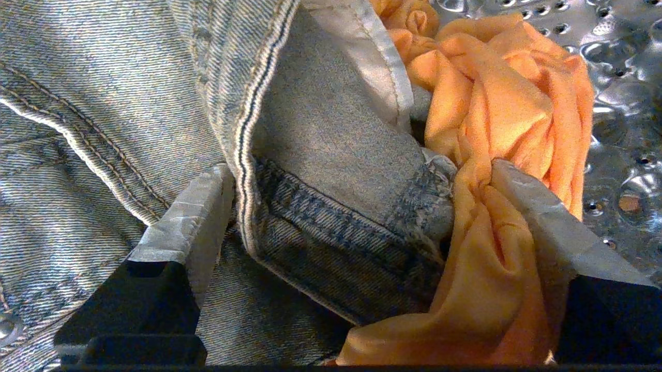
depth from camera for point (450,150)
A) 0.807 m
B) 0.429 m
C) 0.227 m
D) 0.121 m
D
Pick the nearer of point (570,25) and point (268,283).
A) point (570,25)
B) point (268,283)
B
In three-dimensional space, how far apart are point (268,283) and point (450,150)?
A) 0.081 m
B) 0.116 m
C) 0.056 m
A
